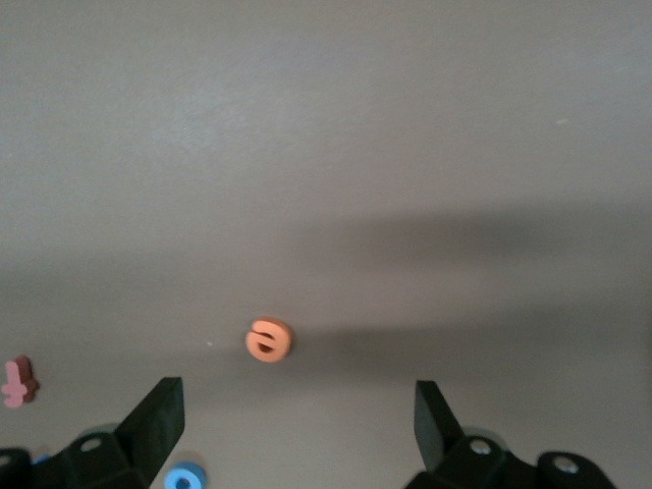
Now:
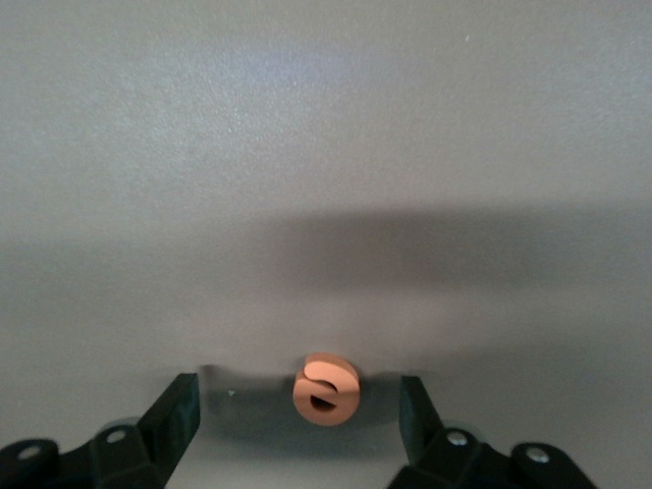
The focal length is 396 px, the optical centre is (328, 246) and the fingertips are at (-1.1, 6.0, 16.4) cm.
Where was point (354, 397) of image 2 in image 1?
[285, 343]
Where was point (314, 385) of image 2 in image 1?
[259, 336]
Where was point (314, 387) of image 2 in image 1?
[259, 337]
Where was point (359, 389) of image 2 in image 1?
[288, 338]
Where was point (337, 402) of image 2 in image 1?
[275, 346]
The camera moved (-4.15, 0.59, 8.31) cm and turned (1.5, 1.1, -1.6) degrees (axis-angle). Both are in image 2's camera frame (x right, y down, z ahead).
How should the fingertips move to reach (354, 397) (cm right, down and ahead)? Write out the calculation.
In image 1: (285, 343)
Lens distortion: small
With the camera's turn undone = (285, 343) rotated by (-1.5, -1.1, 1.6) degrees = (274, 353)
Shift in x = 274 − 354 = -80 px
Pixels from centre = 274 − 328 = -54 px
Depth = (focal length × move right − pixels from centre × move ahead) / shift = (396 × (-4.15) − (-54) × 8.31) / (-80) = (-1643.4 − (-448.74)) / (-80) = -1194.66 / (-80) = 14.9 cm
Right of the camera = (x − centre x) × depth / focal length = (354 − 328) × 14.9 / 396 = 1.0 cm
Down from the camera = (y − centre y) × depth / focal length = (397 − 246) × 14.9 / 396 = 5.7 cm
Offset = (right, down, depth) − fingertips = (1.0, 5.7, 14.9) − (-1.1, 6.0, 16.4) = (2.1, -0.3, -1.5) cm
If I closed now, would that point be between the fingertips? maybe
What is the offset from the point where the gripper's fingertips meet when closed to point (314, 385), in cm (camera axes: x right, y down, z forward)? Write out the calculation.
In image 1: (259, 336)
Lens distortion: small
With the camera's turn undone = (259, 336) rotated by (-1.5, -1.1, 1.6) degrees = (248, 345)
Shift in x = 248 − 314 = -66 px
Pixels from centre = 248 − 328 = -80 px
Depth = (focal length × move right − pixels from centre × move ahead) / shift = (396 × (-4.15) − (-80) × 8.31) / (-66) = (-1643.4 − (-664.8)) / (-66) = -978.6 / (-66) = 14.8 cm
Right of the camera = (x − centre x) × depth / focal length = (314 − 328) × 14.8 / 396 = -0.5 cm
Down from the camera = (y − centre y) × depth / focal length = (385 − 246) × 14.8 / 396 = 5.2 cm
Offset = (right, down, depth) − fingertips = (-0.5, 5.2, 14.8) − (-1.1, 6.0, 16.4) = (0.6, -0.8, -1.6) cm
If I closed now, would that point be between the fingertips? yes
